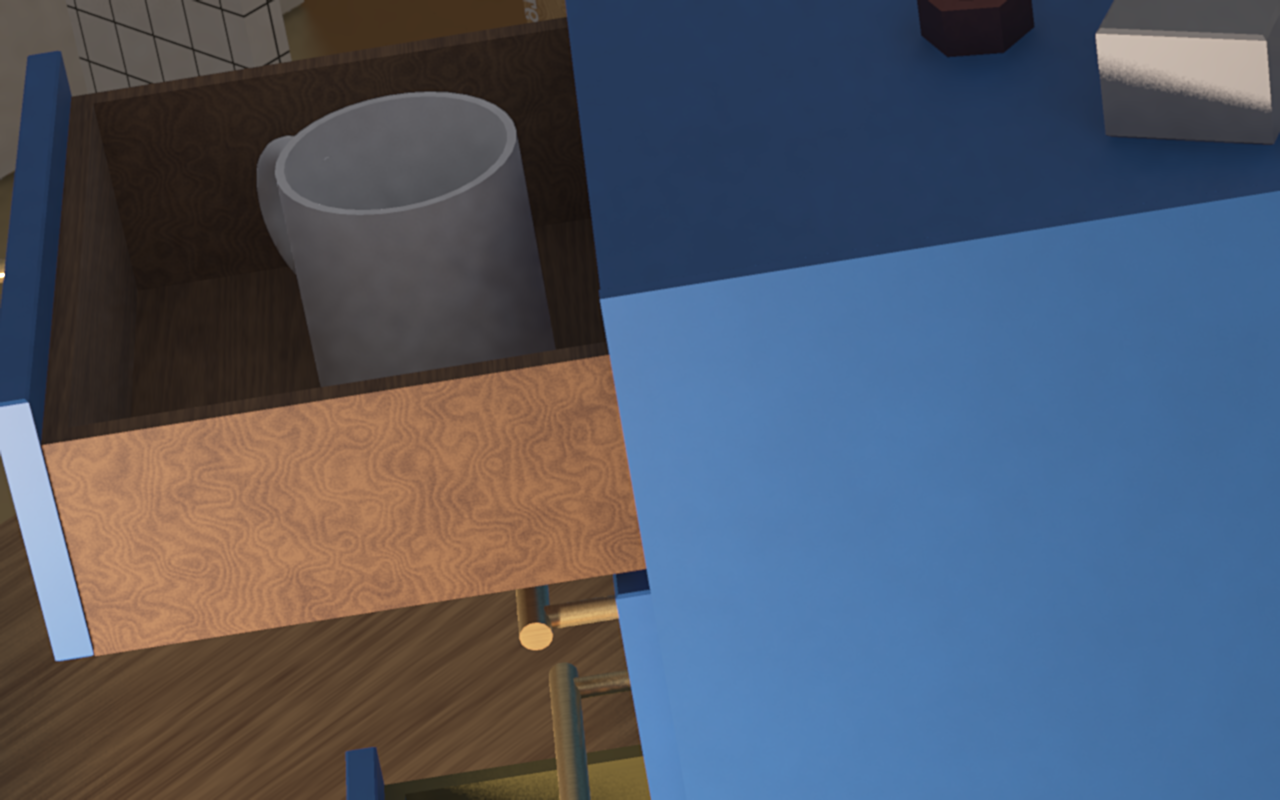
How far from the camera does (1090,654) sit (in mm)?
1396

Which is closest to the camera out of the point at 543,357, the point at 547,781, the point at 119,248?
the point at 543,357

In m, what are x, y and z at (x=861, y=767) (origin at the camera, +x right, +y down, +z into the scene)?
(0.071, 0.118, 1.413)

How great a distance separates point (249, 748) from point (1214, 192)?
0.85 meters

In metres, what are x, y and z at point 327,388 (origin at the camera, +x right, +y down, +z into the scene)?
(-0.096, -0.004, 1.344)

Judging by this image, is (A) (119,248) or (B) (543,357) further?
(A) (119,248)

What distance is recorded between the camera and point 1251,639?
54.99 inches

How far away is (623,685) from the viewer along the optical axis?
5.255 feet

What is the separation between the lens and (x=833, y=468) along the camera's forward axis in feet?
4.43

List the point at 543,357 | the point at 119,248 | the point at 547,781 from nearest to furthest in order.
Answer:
1. the point at 543,357
2. the point at 119,248
3. the point at 547,781

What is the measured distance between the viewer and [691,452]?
134.5 centimetres

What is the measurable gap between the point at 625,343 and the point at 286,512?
12.2 cm

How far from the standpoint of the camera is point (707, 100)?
141.1cm

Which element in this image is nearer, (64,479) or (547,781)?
(64,479)

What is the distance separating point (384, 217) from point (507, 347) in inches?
2.71

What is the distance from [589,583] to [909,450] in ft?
2.61

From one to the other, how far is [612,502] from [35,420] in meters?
0.18

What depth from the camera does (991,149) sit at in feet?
4.46

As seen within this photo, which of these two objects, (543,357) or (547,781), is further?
(547,781)

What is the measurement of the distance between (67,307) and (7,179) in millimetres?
2960

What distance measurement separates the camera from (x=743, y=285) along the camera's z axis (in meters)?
1.31

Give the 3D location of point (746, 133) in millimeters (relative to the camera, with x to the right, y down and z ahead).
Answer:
(34, -84, 1389)

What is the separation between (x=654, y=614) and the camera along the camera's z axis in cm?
138.6
